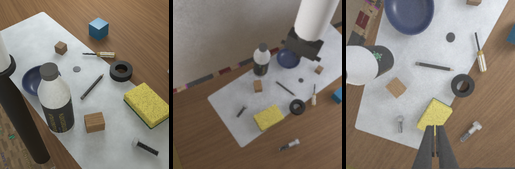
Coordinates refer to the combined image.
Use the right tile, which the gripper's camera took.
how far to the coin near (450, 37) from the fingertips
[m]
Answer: around 0.263 meters
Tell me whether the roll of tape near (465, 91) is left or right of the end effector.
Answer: right
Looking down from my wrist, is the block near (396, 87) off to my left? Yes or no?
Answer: yes
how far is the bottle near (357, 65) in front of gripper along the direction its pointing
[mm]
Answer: around 104 millimeters
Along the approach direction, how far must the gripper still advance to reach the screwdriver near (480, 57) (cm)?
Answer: around 23.9 centimeters
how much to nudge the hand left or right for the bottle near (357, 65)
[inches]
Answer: 4.2 inches left
